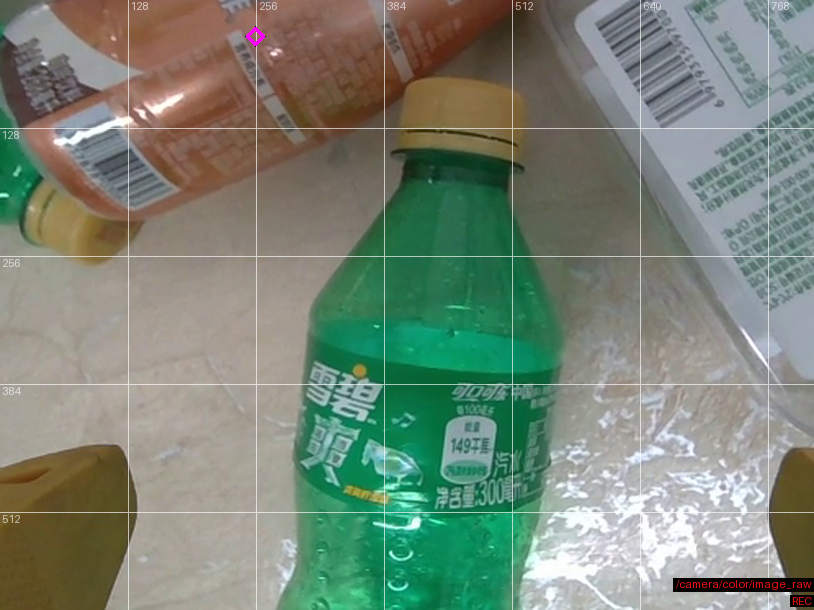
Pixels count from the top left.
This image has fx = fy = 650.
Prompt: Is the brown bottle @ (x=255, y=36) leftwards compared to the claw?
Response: Yes

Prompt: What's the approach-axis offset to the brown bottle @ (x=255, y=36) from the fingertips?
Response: About 7.7 cm along the axis.

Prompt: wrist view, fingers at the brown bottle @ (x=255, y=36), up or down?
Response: In the picture, up.

